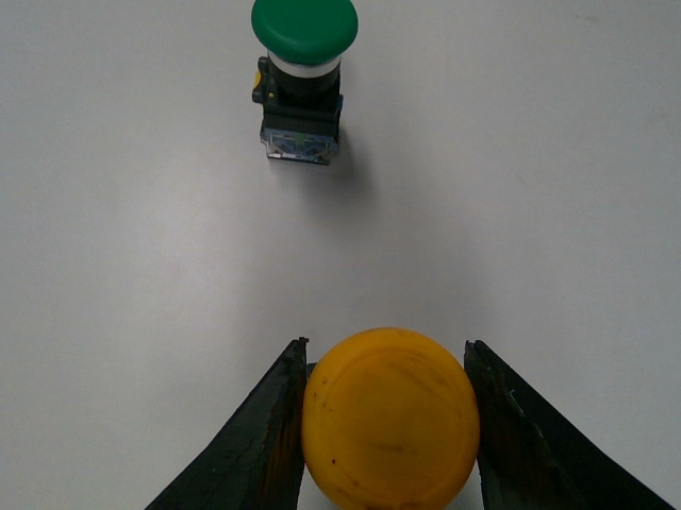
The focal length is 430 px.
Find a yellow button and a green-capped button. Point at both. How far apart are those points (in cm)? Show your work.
Yellow button: pixel (391, 422), depth ~ 8.1 cm
Green-capped button: pixel (309, 32), depth ~ 14.0 cm
Offset across the image ~ 10.9 cm
Depth offset = 14.0 - 8.1 = 5.9 cm
Distance = sqrt(offset across the image**2 + depth offset**2) = sqrt(10.9**2 + 5.9**2) = 12.4 cm
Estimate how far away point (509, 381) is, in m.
0.081
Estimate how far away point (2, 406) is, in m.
0.167
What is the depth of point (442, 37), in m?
0.242
